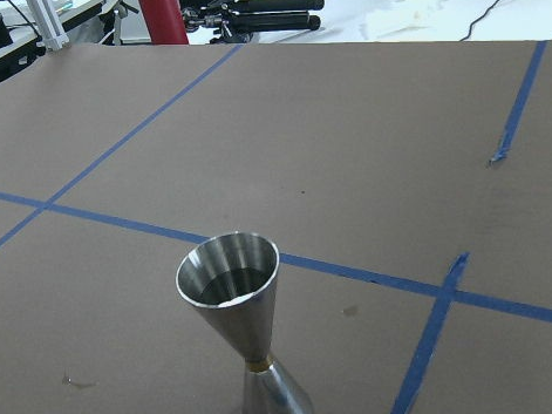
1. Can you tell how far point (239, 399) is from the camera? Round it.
Roughly 0.32 metres.
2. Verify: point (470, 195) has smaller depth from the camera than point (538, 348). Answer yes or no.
No.
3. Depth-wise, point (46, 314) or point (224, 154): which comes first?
Point (46, 314).
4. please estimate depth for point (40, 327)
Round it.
Roughly 0.41 metres.
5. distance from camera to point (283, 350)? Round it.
Roughly 0.35 metres.
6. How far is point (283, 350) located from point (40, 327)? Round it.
Roughly 0.19 metres.
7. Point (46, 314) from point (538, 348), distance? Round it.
Roughly 0.34 metres.
